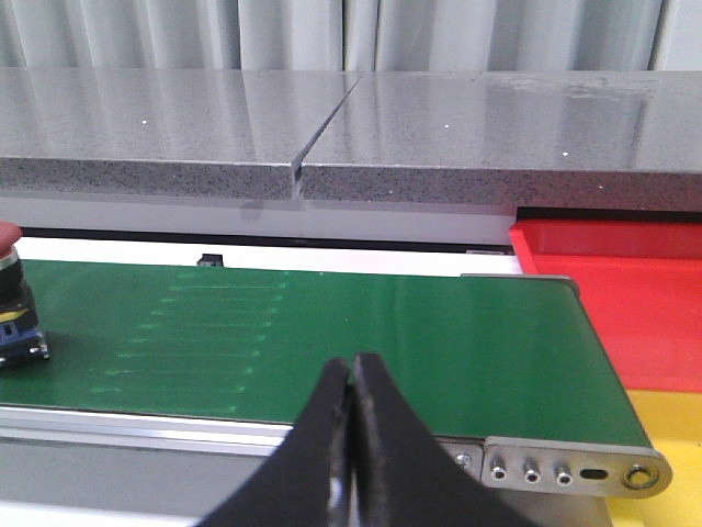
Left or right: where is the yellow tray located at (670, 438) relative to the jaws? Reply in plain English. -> For alignment with the yellow tray located at (670, 438), the direction of travel is right.
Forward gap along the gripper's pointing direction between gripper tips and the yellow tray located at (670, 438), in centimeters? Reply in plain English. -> Projected onto the approach axis, the distance from the fingertips to the yellow tray located at (670, 438) comes to 17.3 cm.
